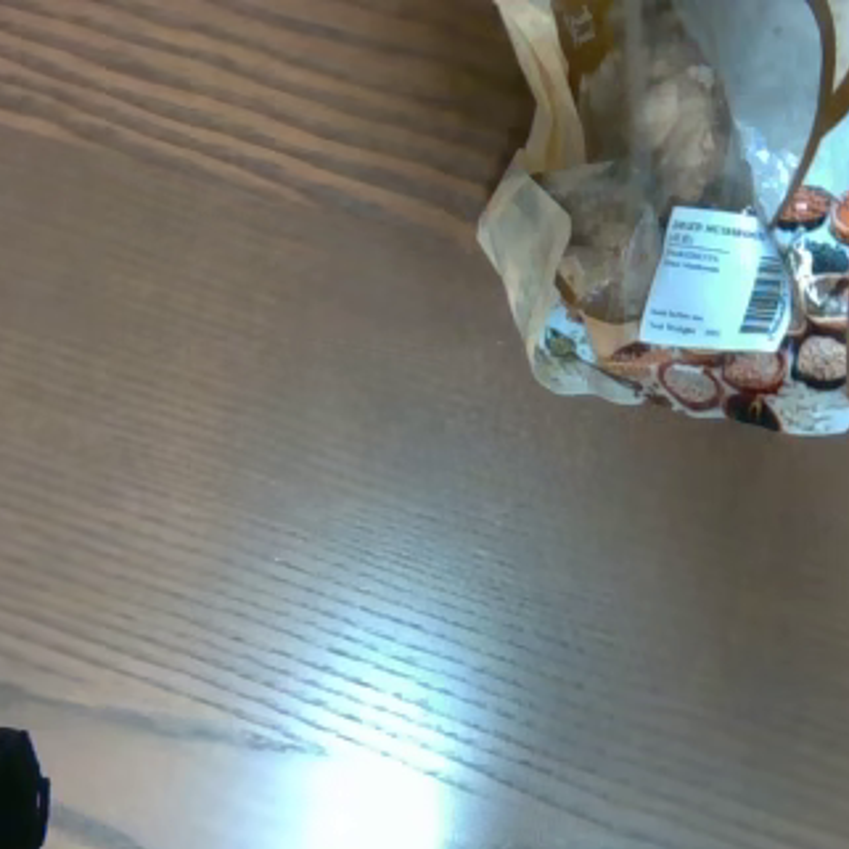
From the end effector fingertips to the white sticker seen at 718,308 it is 20 cm.
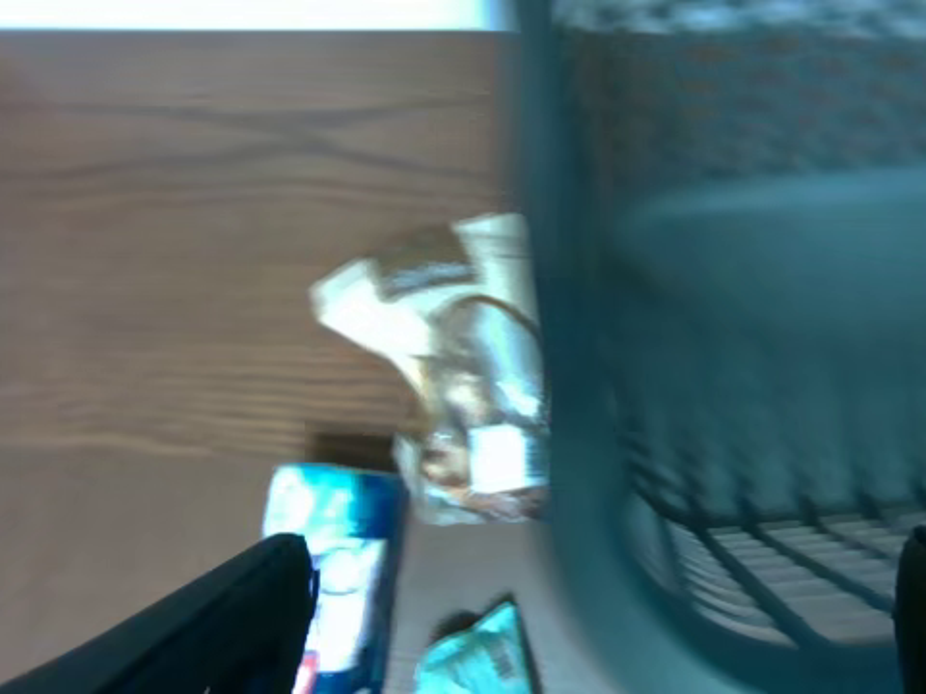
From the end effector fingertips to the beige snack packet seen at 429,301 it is 34 cm.
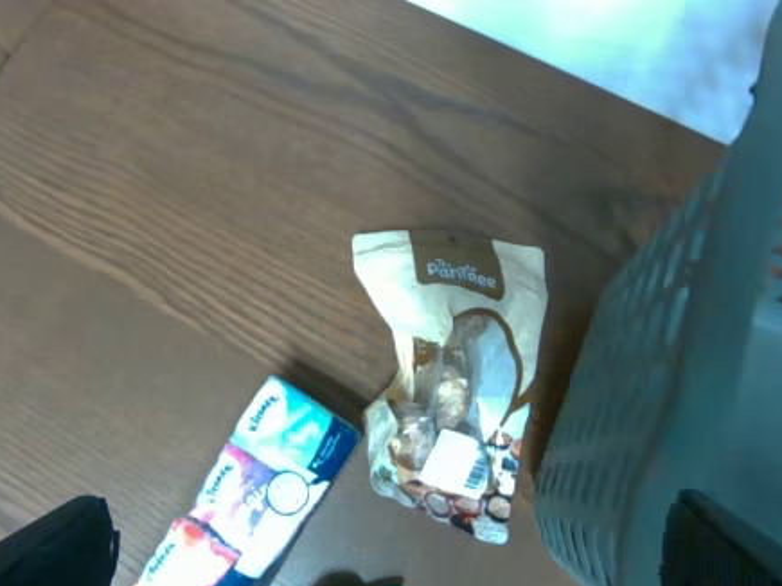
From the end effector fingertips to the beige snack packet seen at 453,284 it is 34 cm.
